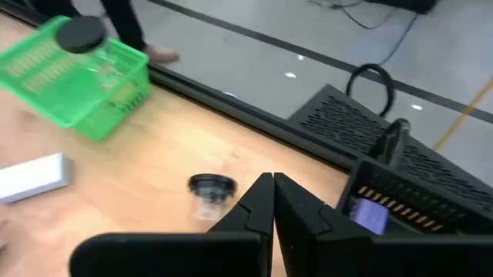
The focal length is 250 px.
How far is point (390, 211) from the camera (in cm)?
24.1
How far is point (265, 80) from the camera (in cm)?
141.7
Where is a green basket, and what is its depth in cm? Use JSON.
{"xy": [47, 76], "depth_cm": 32.2}
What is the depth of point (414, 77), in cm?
144.4
